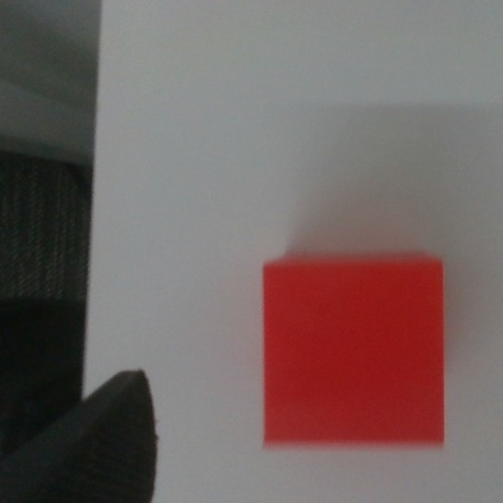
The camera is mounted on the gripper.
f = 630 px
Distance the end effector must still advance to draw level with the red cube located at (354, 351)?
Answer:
5.2 cm
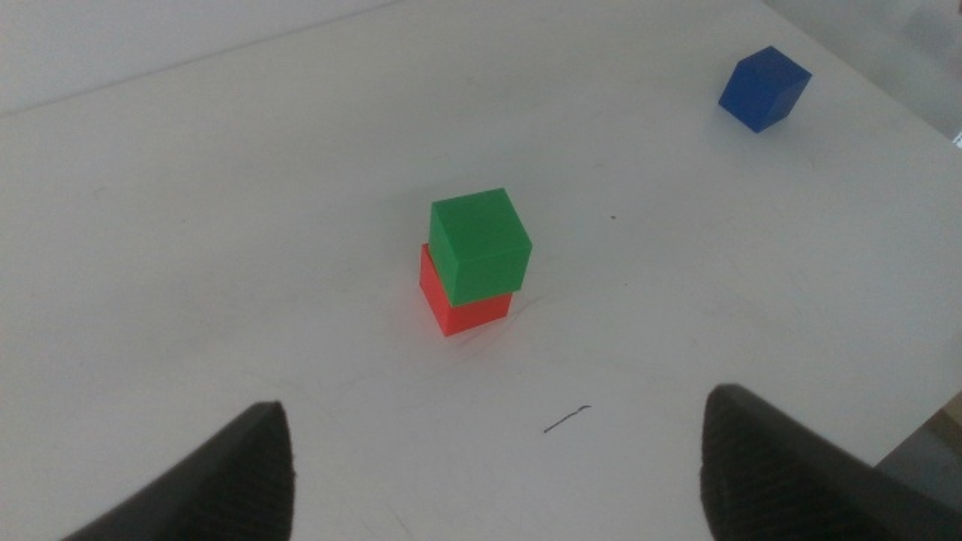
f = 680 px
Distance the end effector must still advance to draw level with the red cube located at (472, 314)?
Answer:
34.3 cm
